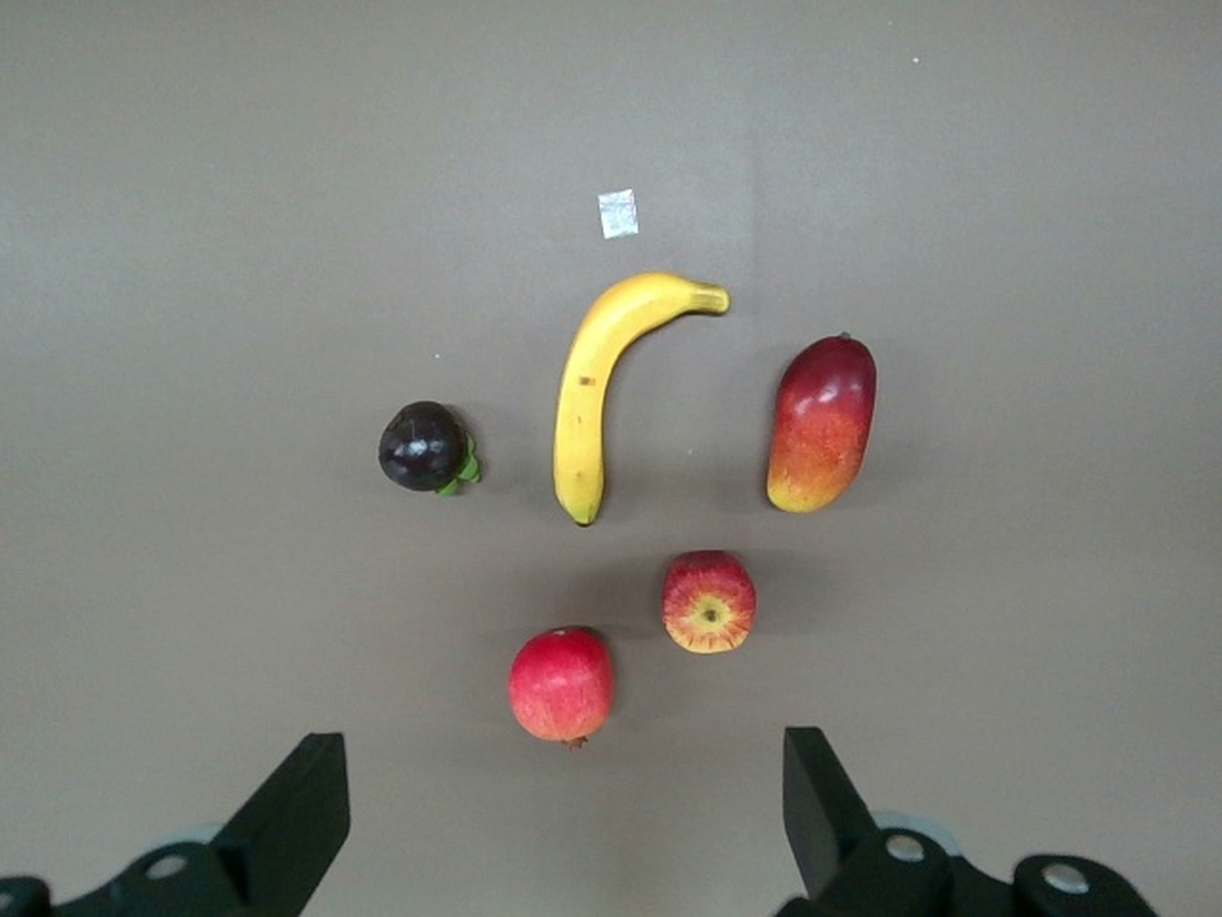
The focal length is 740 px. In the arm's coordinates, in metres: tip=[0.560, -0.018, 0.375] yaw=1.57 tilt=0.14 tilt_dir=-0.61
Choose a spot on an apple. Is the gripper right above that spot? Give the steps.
Apple: pixel (707, 600)
Where the gripper would land: (645, 444)
Offset right in the picture ≈ 0.042 m
Offset up in the picture ≈ -0.096 m
Picture right, in the arm's axes = (cos(yaw), sin(yaw)) = (cos(1.57), sin(1.57)) = (0.001, 1.000)
Picture up, in the arm's axes = (-sin(yaw), cos(yaw)) = (-1.000, 0.001)
Move = offset right * picture right + offset up * picture up = 0.042 * (0.001, 1.000) + (-0.096) * (-1.000, 0.001) = (0.096, 0.042) m
Goal = tip + move = (0.560, -0.018) + (0.096, 0.042) = (0.656, 0.024) m
Distance to move = sqrt(0.096^2 + 0.042^2) = 0.105 m
Lined up (within 0.02 m)? 0.105 >= 0.02, so no
